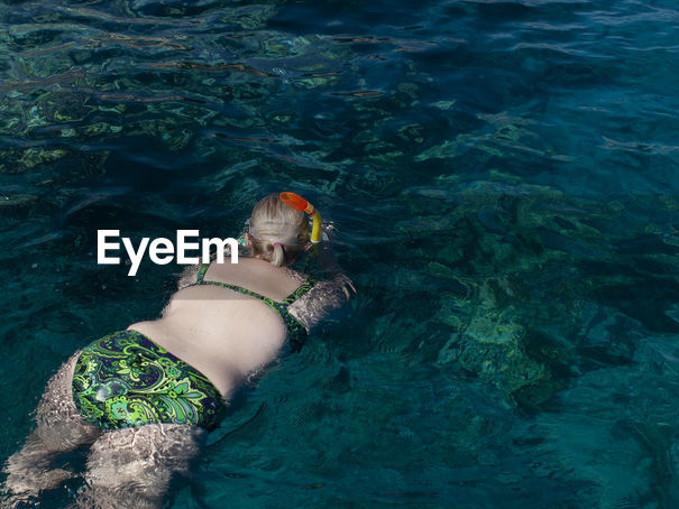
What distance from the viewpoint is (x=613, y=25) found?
9497mm

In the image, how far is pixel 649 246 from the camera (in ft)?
21.5

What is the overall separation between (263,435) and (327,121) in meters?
3.54

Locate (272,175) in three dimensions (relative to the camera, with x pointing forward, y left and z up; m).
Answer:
(6.97, 0.52, 0.61)

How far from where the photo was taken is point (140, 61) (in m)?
8.15

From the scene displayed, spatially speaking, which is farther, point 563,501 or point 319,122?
point 319,122

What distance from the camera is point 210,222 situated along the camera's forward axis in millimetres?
6485

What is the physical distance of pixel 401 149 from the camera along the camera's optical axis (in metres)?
7.47

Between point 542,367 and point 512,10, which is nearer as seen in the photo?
point 542,367

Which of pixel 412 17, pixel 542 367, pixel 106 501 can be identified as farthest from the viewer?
pixel 412 17

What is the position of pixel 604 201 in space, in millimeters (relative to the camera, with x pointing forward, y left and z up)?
(7072, -2010, 408)

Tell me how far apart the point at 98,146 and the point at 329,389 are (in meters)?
3.13

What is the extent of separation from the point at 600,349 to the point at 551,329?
31cm

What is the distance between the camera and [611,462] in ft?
15.9

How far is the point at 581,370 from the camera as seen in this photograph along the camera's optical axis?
5444 mm

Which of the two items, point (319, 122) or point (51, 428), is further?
point (319, 122)

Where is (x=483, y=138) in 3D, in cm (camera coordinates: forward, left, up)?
(770, -120, 98)

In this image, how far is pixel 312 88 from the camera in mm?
8106

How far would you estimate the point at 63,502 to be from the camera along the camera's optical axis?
427 centimetres

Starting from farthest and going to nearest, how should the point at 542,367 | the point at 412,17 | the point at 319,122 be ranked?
1. the point at 412,17
2. the point at 319,122
3. the point at 542,367

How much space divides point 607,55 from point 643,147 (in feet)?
5.34

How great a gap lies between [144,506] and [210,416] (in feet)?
1.82

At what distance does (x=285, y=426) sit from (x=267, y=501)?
50 centimetres
